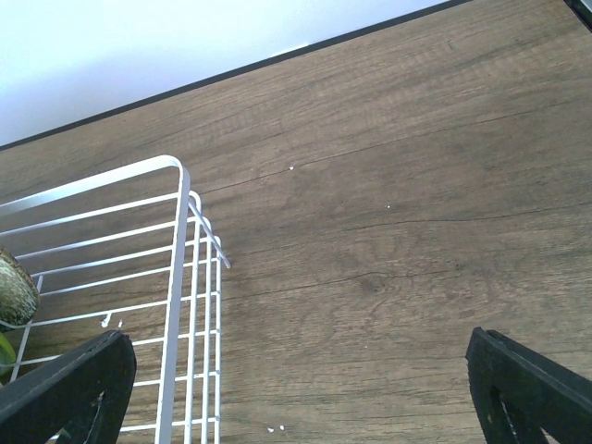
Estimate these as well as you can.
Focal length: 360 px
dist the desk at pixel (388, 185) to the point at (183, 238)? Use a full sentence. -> Going straight from the desk at pixel (388, 185) to the point at (183, 238) covers 7.4 inches.
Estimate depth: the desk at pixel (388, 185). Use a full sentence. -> The desk at pixel (388, 185) has a depth from the camera of 12.6 inches.
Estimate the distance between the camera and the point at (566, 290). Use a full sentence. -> The point at (566, 290) lies at roughly 9.6 inches from the camera.
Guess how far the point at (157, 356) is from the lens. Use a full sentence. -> The point at (157, 356) sits 11.9 inches from the camera.
